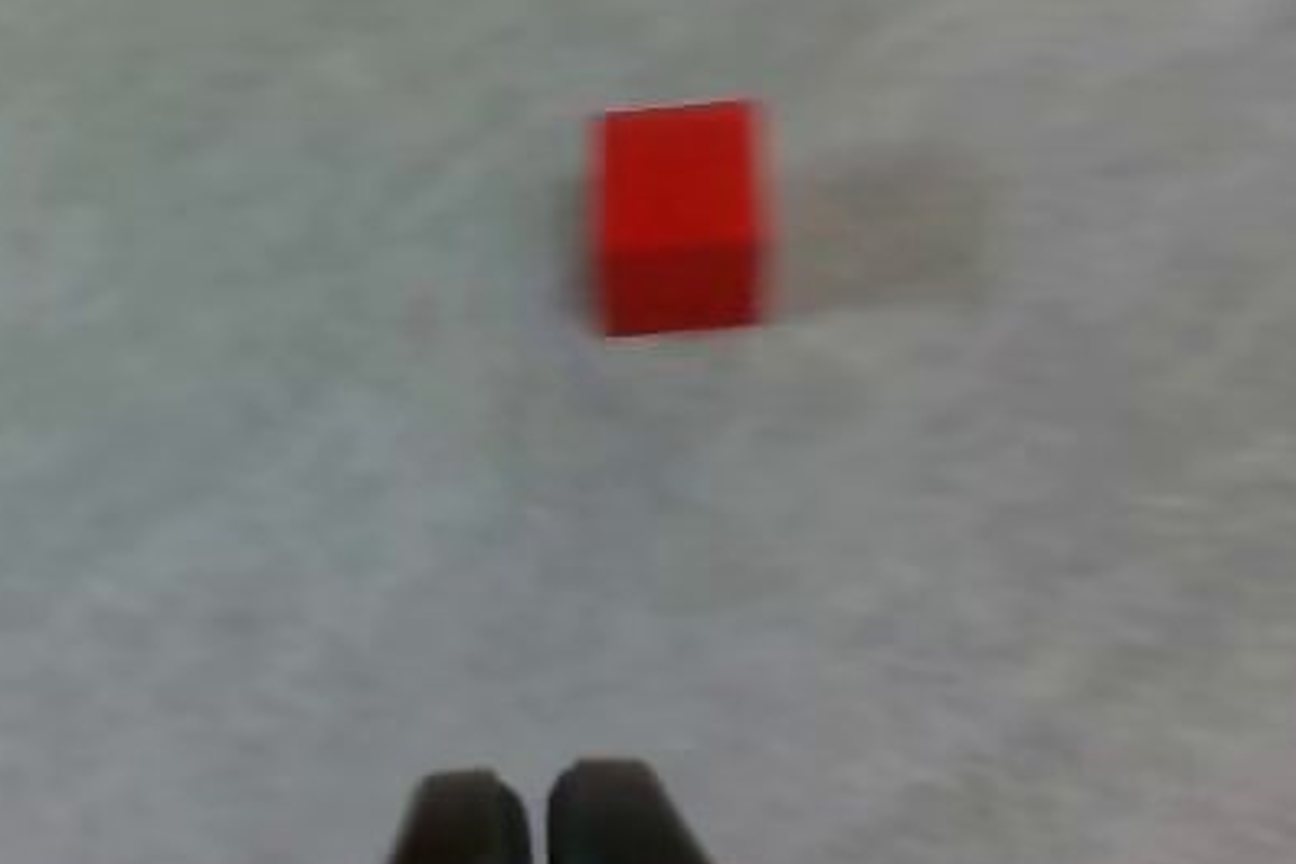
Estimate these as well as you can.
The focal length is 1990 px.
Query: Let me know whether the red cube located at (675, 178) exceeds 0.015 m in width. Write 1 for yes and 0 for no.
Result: 1
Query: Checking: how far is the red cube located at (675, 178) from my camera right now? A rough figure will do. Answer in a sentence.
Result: In this image, the depth of the red cube located at (675, 178) is roughly 0.44 m.
